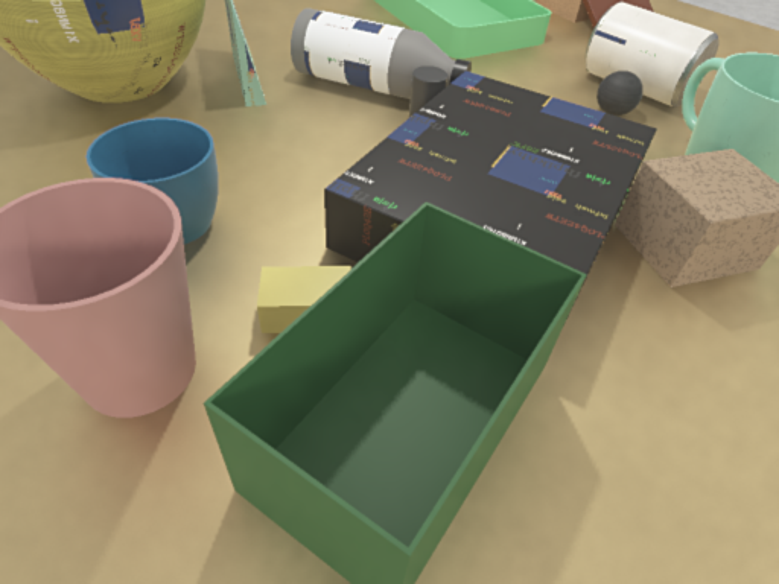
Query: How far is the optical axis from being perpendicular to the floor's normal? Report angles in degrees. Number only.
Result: 46
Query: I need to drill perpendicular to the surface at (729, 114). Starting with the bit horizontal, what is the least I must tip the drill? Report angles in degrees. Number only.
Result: 3
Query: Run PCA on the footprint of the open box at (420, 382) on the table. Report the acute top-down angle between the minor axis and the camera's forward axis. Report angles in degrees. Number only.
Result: 55
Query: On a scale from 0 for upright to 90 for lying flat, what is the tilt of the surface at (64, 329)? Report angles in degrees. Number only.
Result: 7
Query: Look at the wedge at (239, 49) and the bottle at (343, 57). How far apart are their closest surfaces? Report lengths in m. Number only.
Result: 0.038
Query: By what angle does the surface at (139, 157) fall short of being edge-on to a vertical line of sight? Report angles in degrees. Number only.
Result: 7
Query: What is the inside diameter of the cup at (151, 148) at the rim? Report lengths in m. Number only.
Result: 0.074
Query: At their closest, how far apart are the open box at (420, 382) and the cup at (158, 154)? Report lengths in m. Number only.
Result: 0.143
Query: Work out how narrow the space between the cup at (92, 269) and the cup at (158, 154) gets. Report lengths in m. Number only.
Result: 0.054
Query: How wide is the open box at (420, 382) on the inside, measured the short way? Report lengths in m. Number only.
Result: 0.091
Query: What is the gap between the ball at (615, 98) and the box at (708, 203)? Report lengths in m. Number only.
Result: 0.142
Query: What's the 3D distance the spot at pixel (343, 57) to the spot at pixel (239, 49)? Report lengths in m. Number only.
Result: 0.098
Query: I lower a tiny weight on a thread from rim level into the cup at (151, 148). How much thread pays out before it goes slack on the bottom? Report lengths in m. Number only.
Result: 0.060
